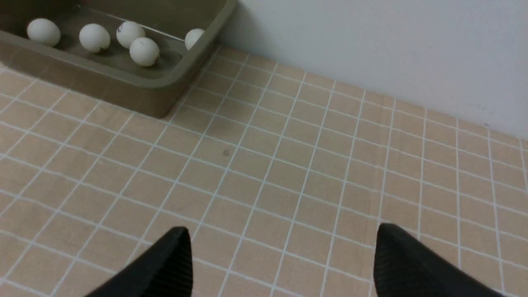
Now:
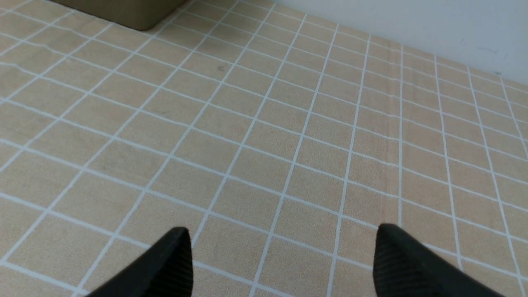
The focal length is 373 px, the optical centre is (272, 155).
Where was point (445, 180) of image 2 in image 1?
hidden
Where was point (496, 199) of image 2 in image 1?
hidden
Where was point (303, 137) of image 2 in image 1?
[294, 223]
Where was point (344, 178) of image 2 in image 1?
[325, 264]
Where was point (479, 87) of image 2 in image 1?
[464, 144]
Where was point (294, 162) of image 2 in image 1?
[284, 251]
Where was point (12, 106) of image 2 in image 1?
[62, 217]
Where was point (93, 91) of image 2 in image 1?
[122, 194]
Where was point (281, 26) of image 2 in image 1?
[281, 91]
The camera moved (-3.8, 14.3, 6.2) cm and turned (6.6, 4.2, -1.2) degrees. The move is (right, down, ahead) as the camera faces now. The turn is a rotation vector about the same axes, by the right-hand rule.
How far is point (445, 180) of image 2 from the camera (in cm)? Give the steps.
Match in image 1: hidden, so can't triangulate
Depth by eye ~ 35.1 cm
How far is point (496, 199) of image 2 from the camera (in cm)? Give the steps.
Match in image 1: hidden, so can't triangulate
Depth by eye ~ 34.7 cm
